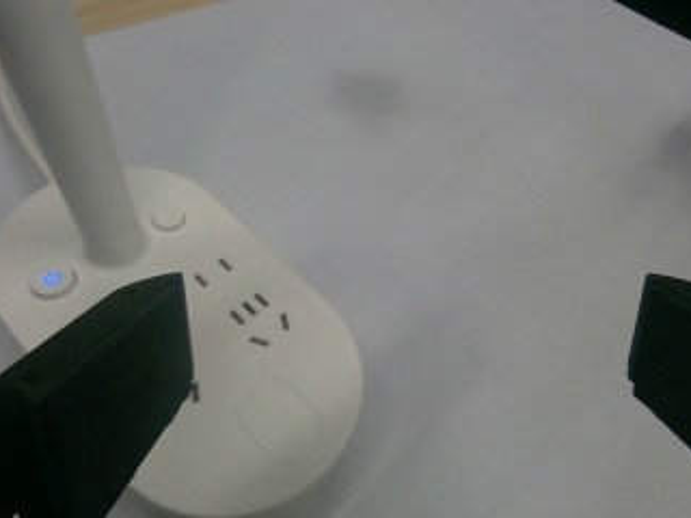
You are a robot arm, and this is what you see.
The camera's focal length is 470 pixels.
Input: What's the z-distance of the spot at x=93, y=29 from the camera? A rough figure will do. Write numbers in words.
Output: thirty-six centimetres
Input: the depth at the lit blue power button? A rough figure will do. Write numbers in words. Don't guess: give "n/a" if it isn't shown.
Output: nineteen centimetres
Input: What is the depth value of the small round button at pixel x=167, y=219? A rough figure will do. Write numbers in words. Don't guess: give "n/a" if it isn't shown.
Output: twenty-one centimetres
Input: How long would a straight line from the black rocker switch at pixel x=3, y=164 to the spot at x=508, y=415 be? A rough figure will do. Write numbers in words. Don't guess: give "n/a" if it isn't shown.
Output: n/a
